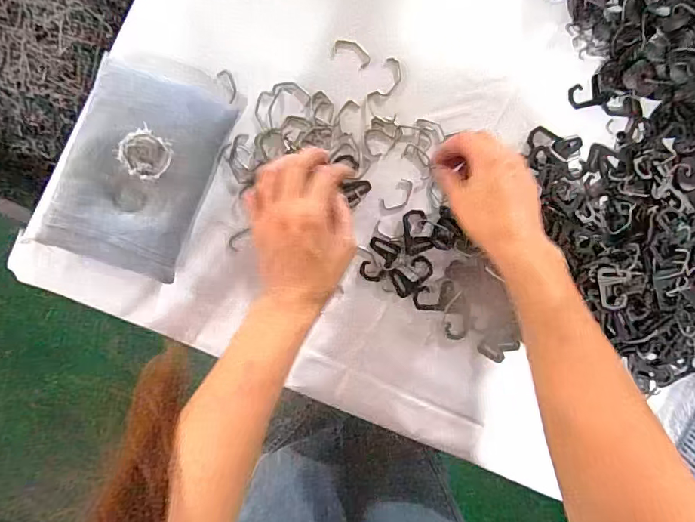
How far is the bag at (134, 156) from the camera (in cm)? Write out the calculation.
Opposite edges: (171, 79), (98, 261)
Physical span ≈ 16.9 cm
Span in pixels = √((171 - 98)² + (261 - 79)²) = 196 px
Focal length ≈ 470 px
Distance from the camera = focal length × physical span / span in pixels = 470 × 16.9 / 196 = 40.5 cm
